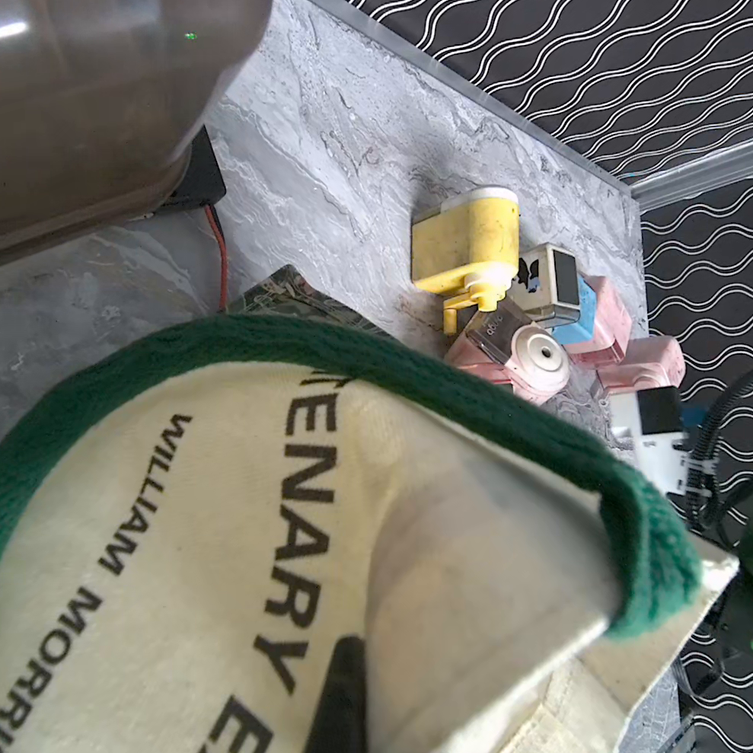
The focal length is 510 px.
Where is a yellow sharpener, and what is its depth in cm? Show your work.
Position in the image: (464, 234)
Edge pixels: (412, 261), (518, 261)
Apparent span = 518 - 412 = 106 px
Actual span ≈ 8.6 cm
Depth = focal length × actual span / apparent span = 510 × 8.6 / 106 = 41.4 cm
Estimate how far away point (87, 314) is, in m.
0.265
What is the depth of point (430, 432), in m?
0.105
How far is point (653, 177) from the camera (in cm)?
76.9
